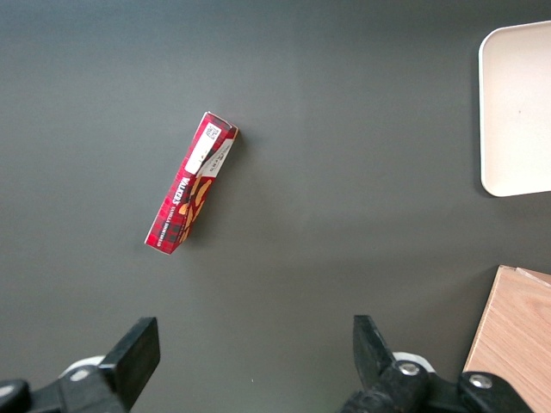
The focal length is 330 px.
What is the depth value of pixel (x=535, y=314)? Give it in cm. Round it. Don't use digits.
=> Fifty centimetres.
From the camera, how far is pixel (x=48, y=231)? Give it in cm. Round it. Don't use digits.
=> Fifty-eight centimetres.
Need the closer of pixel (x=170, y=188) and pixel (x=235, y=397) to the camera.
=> Pixel (x=170, y=188).
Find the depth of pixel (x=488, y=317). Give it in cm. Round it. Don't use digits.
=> Fifty-nine centimetres.
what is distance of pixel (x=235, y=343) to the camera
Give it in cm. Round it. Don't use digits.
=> Sixty-two centimetres.
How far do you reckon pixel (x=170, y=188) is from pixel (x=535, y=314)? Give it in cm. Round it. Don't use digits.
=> Fifty-nine centimetres.
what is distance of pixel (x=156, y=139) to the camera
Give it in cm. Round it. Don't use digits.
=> Fifty-five centimetres.
